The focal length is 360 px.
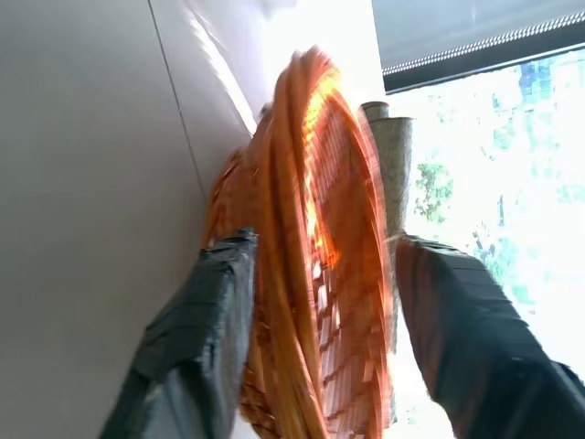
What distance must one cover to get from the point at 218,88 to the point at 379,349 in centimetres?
22.1

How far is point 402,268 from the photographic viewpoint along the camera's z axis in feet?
0.321

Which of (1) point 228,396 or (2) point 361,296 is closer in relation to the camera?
(1) point 228,396

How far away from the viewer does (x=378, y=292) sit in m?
0.270

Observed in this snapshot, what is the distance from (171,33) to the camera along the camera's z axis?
0.729 feet

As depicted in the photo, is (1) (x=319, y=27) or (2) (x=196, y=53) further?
(1) (x=319, y=27)

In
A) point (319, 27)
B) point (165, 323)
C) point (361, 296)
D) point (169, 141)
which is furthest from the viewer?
point (319, 27)

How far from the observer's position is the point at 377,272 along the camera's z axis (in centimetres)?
27.1

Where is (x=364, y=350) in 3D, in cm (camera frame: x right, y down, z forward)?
(5.7, 9.7, 26.6)

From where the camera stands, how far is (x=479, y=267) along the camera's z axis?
0.074 metres

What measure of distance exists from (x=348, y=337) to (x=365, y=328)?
14 millimetres

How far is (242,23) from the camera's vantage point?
0.288 m

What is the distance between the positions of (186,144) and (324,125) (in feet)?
0.310

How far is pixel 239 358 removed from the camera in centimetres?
7.3

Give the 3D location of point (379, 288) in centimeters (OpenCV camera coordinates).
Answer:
(6.9, 5.1, 27.1)

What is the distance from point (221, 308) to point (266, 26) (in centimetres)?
31.3

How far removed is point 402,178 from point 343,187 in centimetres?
13.6

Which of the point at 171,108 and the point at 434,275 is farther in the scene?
the point at 171,108

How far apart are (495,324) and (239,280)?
4.9 centimetres

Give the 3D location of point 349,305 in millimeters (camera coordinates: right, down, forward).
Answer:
(48, 67, 280)

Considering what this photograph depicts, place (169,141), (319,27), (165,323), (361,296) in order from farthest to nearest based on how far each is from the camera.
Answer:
(319,27) > (361,296) > (169,141) > (165,323)

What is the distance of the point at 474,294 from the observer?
66 mm

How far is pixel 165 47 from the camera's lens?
0.217 meters
